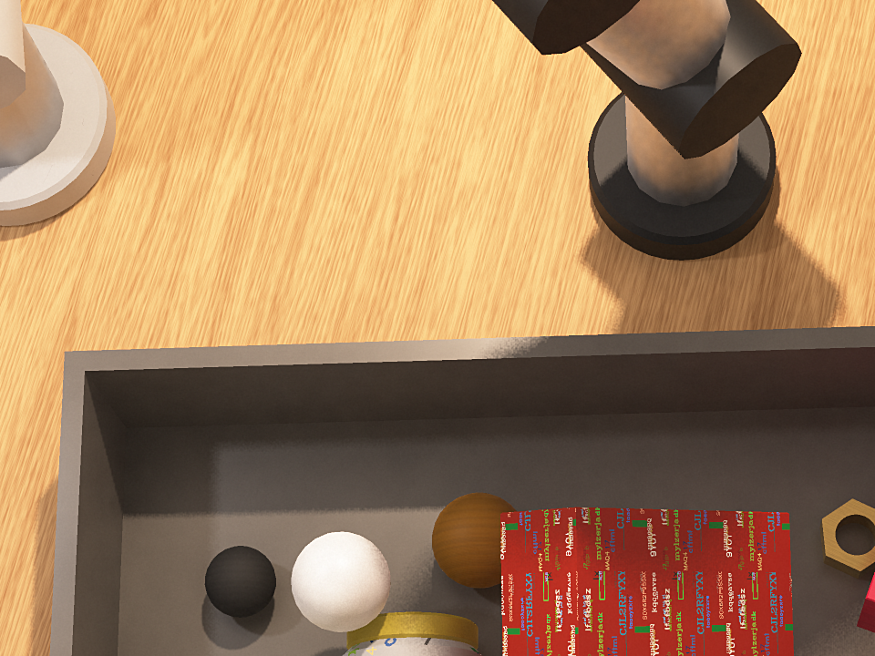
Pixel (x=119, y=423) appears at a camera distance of one hundred fifty-one centimetres.
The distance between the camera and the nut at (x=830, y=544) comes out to one hundred forty-four centimetres.
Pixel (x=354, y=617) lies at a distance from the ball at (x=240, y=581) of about ten centimetres.
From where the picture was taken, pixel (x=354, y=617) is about one hundred thirty-seven centimetres away.
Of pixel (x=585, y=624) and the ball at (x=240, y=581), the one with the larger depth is the ball at (x=240, y=581).
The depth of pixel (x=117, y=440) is one hundred fifty centimetres.
